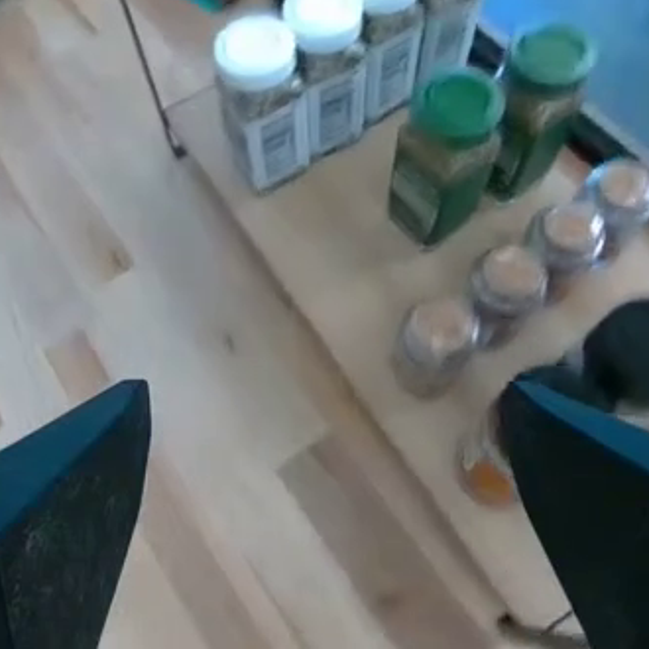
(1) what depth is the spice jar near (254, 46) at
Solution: 344 millimeters.
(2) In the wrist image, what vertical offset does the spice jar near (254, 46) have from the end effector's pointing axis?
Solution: Up 62 millimeters.
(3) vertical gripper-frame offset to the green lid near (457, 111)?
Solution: Up 32 millimeters.
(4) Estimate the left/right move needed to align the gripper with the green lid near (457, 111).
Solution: Right 82 millimeters.
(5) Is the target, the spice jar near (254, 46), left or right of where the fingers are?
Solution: Left.
